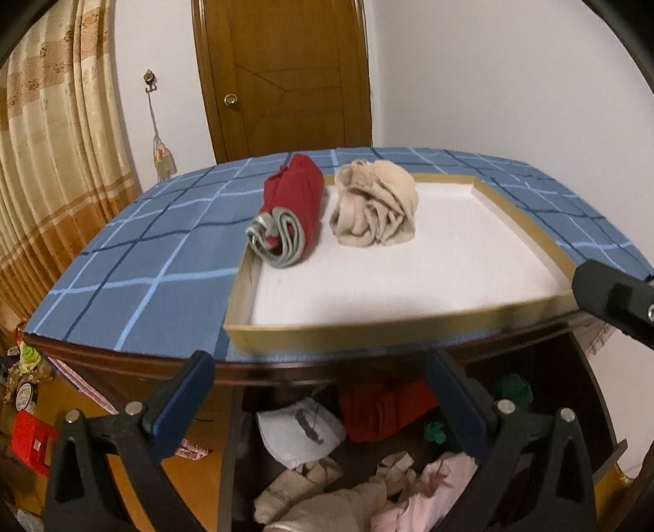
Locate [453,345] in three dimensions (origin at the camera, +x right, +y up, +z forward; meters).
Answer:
(0.087, -0.054, 0.154)

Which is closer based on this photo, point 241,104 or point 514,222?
point 514,222

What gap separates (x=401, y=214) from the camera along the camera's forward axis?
0.737 ft

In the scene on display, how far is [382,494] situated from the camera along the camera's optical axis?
0.157 metres

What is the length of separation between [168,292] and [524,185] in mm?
644

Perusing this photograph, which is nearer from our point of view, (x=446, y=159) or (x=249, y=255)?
(x=249, y=255)

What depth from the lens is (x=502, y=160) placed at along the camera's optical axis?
564mm

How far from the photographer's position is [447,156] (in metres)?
0.548

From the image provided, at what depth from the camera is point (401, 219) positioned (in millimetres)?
232

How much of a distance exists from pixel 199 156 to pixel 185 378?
1.331 meters

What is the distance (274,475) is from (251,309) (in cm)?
17.5

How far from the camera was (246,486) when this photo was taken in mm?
153

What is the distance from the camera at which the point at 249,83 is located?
99.4cm

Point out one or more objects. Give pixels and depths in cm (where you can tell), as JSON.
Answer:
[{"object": "rolled red underwear", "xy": [287, 214], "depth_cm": 19.4}, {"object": "shallow gold-rimmed tray", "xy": [369, 329], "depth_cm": 14.0}, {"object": "open drawer", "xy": [604, 458]}, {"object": "blue checked cloth", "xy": [130, 287], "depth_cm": 22.2}, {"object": "crumpled beige underwear", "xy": [375, 209], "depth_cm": 22.1}]

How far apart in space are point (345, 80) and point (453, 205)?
1252 mm

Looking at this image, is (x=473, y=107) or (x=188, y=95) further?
(x=188, y=95)

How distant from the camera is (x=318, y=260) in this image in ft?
0.768

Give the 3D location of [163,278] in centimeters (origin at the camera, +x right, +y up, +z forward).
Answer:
(-17.0, -1.1, 22.9)
